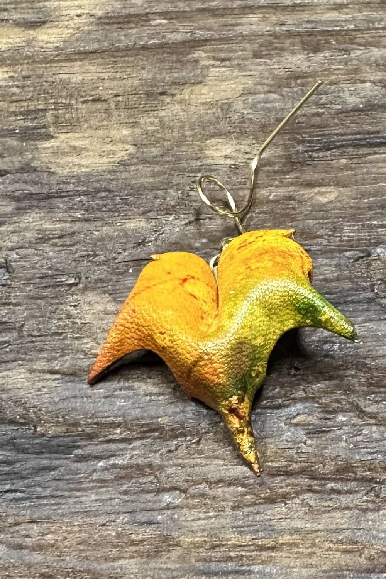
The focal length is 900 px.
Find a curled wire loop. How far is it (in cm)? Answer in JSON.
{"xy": [252, 176], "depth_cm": 14.2}
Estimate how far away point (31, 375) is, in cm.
13.5
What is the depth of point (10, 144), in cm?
14.6
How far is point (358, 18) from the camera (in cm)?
15.3
